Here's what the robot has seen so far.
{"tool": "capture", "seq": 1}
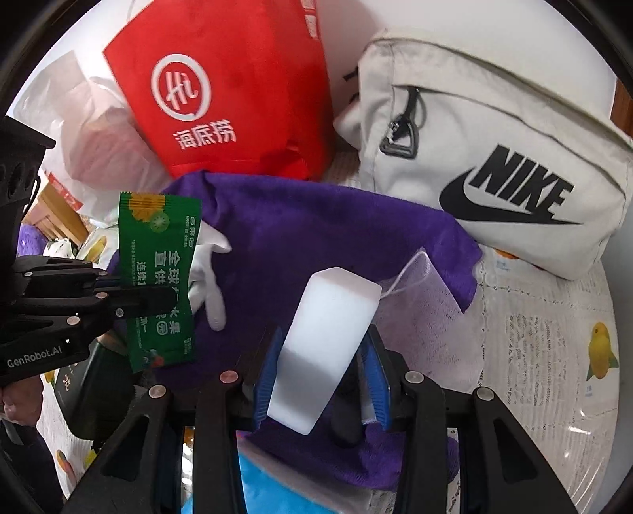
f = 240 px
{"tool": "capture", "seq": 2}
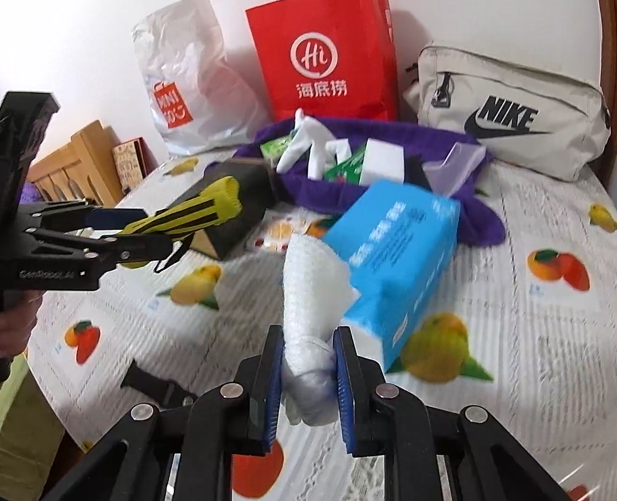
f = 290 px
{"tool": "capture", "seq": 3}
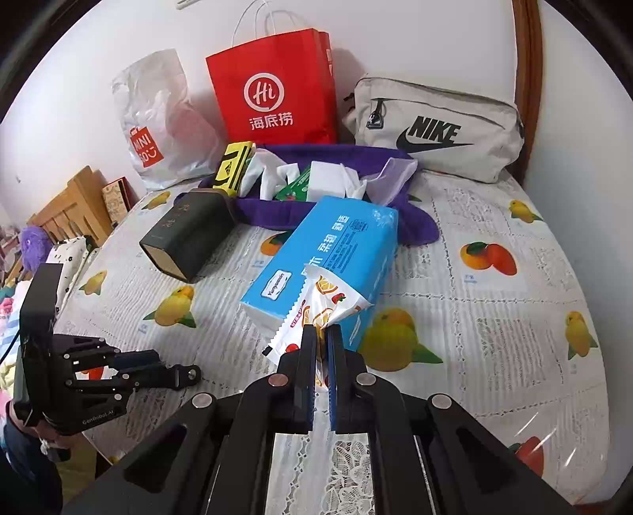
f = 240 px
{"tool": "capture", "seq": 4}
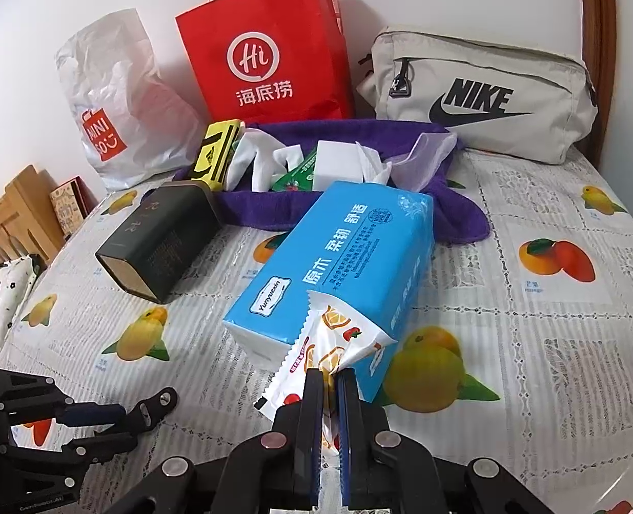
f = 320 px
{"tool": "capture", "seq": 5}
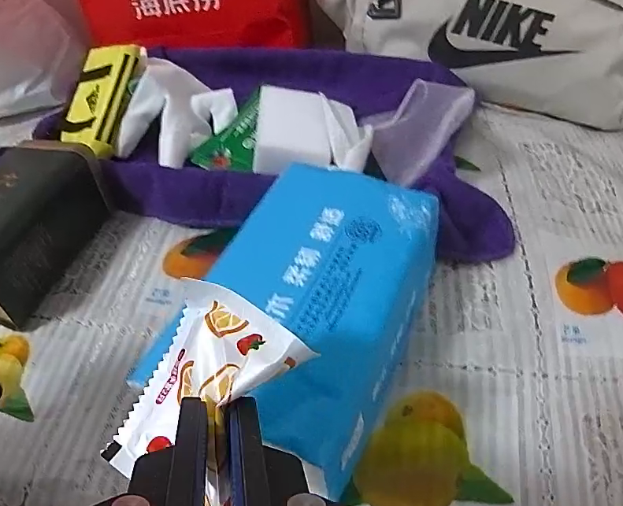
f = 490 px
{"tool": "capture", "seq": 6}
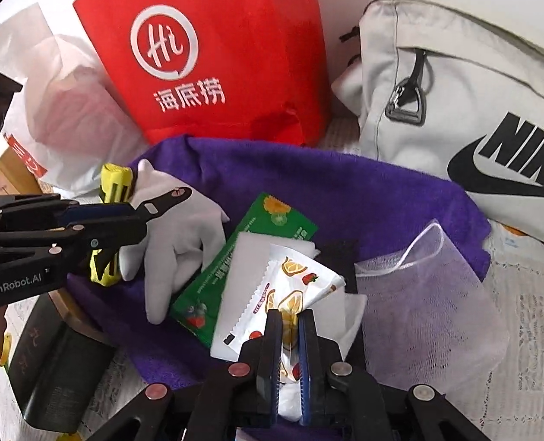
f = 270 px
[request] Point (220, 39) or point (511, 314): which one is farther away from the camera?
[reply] point (220, 39)
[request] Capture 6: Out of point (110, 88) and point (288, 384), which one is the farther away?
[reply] point (110, 88)
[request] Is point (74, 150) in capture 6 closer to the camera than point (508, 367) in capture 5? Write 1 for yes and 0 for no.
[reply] 0
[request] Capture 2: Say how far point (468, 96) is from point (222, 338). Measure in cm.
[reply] roughly 46.0 centimeters
